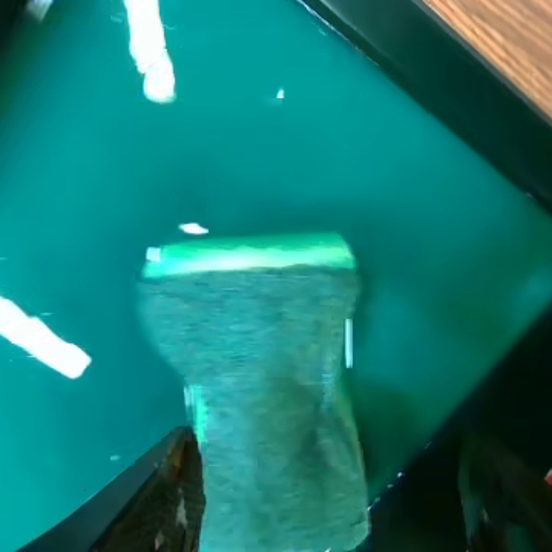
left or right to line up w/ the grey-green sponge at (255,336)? left
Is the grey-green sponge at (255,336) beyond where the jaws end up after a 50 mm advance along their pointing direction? no
